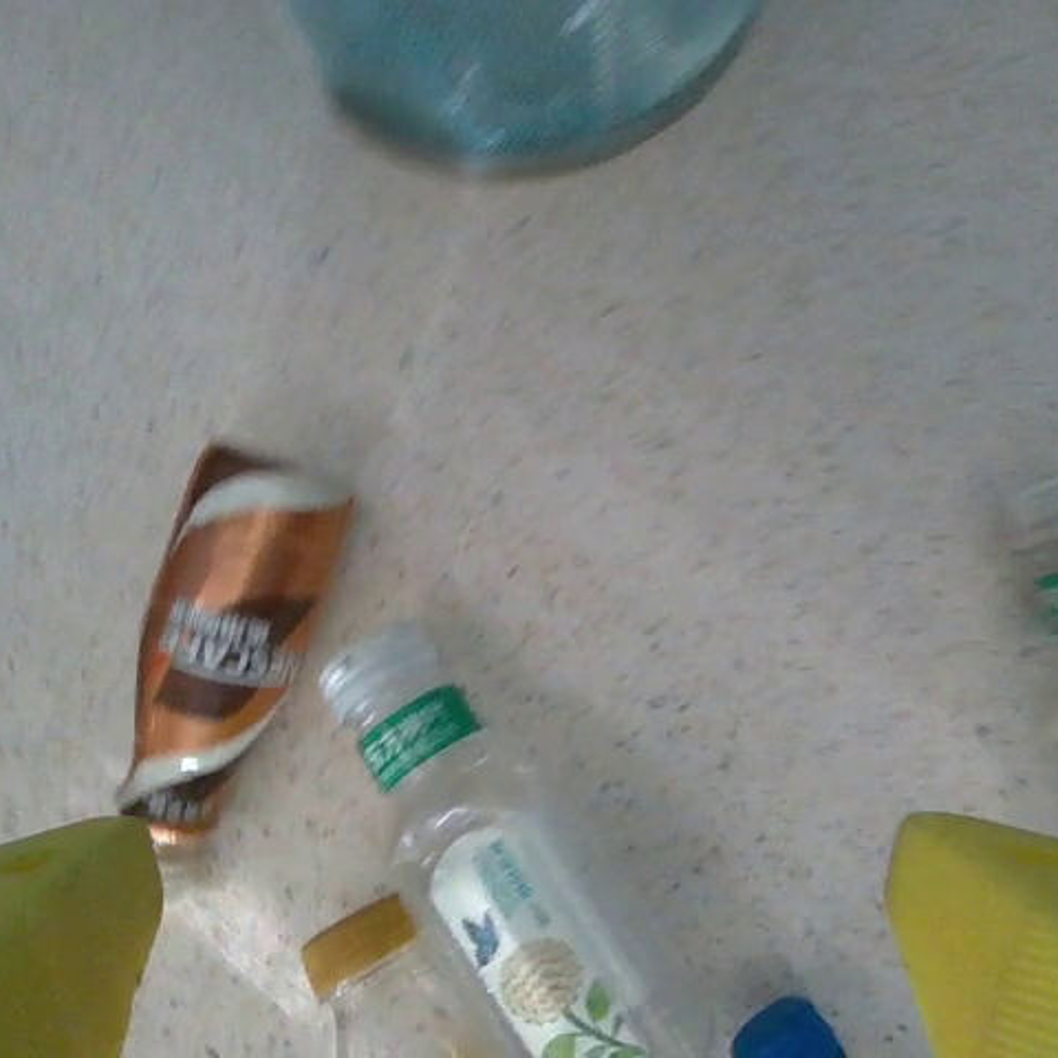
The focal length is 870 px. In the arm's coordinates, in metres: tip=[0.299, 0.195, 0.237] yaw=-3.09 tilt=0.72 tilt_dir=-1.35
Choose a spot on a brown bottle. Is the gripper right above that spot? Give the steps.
Brown bottle: at (230, 640)
Spot straight below the gripper: (610, 790)
Offset right in the picture ≈ -0.121 m
Offset up in the picture ≈ 0.049 m
Picture right, in the arm's axes = (cos(yaw), sin(yaw)) = (cos(-3.09), sin(-3.09)) = (-0.999, -0.052)
Picture up, in the arm's axes = (-sin(yaw), cos(yaw)) = (0.052, -0.999)
Move = offset right * picture right + offset up * picture up = -0.121 * (-0.999, -0.052) + 0.049 * (0.052, -0.999) = (0.123, -0.043) m
Goal = tip + move = (0.299, 0.195) + (0.123, -0.043) = (0.422, 0.152) m
Distance to move = sqrt(0.123^2 + (-0.043)^2) = 0.130 m
Lined up (within 0.02 m)? 0.130 >= 0.02, so no
